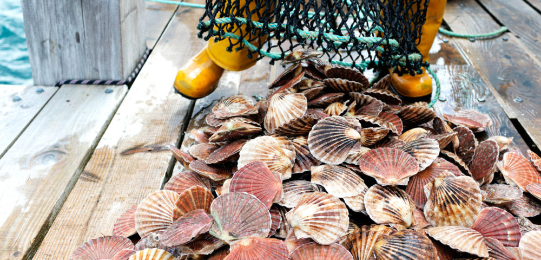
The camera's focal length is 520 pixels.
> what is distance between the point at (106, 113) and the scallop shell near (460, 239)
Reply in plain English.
They're about 0.92 m apart.
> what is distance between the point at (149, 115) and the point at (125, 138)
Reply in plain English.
~0.11 m
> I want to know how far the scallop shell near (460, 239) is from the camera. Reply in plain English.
I'd say 0.93 m.
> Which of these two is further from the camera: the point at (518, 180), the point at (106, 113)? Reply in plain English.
That's the point at (106, 113).
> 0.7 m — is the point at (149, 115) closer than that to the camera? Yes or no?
no
